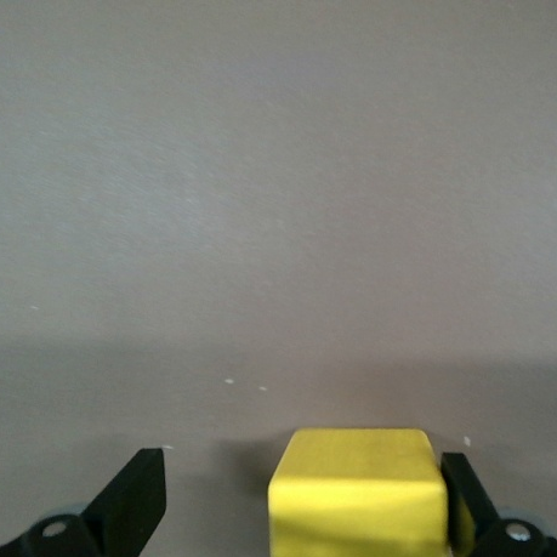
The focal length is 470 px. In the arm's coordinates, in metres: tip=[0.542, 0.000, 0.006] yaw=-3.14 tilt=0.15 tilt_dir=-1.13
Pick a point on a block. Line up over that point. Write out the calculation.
Block: pixel (357, 498)
Where the gripper would land: (307, 464)
Gap right in the image: about 0.019 m
Gap up in the image: about 0.005 m (measured in the arm's xy plane; from this camera angle, the point appears below the landing spot)
Image right, in the arm's axes = (cos(yaw), sin(yaw)) = (cos(-3.14), sin(-3.14)) = (-1.000, -0.002)
Image up, in the arm's axes = (-sin(yaw), cos(yaw)) = (0.002, -1.000)
Move = gap right * image right + gap up * image up = 0.019 * (-1.000, -0.002) + 0.005 * (0.002, -1.000) = (-0.019, -0.005) m
Goal = tip + move = (0.542, 0.000) + (-0.019, -0.005) = (0.523, -0.005) m
Distance to move = sqrt((-0.019)^2 + (-0.005)^2) = 0.01965 m
Lined up before moving (within 0.02 m)? 0.01965 < 0.02, so yes
